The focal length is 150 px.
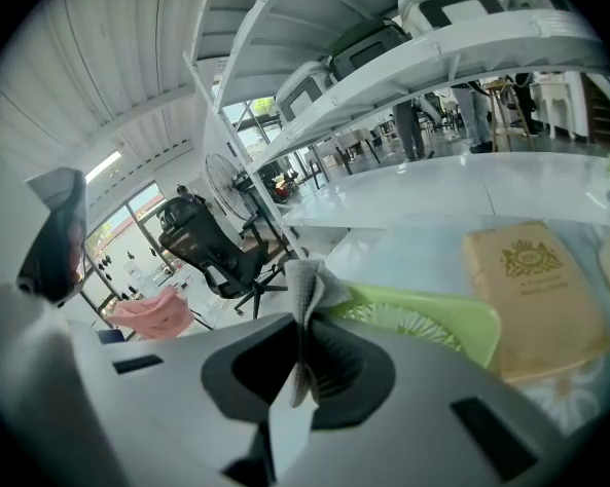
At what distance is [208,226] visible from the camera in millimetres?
868

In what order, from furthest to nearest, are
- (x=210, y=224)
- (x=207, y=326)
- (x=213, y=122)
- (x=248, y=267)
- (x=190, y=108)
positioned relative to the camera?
(x=213, y=122)
(x=190, y=108)
(x=207, y=326)
(x=248, y=267)
(x=210, y=224)

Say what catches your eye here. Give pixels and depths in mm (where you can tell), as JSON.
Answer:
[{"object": "small light-green fan", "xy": [436, 322]}, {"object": "folded grey cloth", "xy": [307, 283], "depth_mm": 98}]

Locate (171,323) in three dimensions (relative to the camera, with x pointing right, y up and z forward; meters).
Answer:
(-1.273, -0.787, 1.122)

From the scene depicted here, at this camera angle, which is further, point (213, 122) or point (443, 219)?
point (213, 122)

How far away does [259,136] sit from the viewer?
4043 millimetres

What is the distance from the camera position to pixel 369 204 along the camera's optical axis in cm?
55.5

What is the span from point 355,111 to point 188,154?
4.09 metres

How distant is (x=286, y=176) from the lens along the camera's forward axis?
416.0cm

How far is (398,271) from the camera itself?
10.52 inches

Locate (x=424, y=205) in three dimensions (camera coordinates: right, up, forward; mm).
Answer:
(350, 106, 383)

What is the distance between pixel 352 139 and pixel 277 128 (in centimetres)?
368.9

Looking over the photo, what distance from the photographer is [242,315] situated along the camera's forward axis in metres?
1.47

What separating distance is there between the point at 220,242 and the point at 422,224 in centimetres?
106.3

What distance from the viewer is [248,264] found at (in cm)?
108.8

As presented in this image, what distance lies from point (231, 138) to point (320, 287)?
97.9 centimetres

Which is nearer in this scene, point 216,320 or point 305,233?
point 216,320

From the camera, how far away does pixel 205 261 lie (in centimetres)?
98.1
